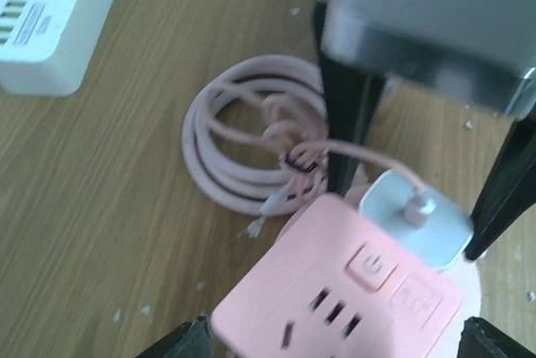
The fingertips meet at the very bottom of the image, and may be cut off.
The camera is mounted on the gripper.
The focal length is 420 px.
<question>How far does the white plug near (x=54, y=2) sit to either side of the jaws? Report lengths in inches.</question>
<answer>Should be 7.0 in left.</answer>
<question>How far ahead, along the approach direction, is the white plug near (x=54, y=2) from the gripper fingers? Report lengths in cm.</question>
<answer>21.7 cm or so.</answer>
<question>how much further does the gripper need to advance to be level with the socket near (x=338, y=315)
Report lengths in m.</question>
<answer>That'd be 0.028 m.</answer>
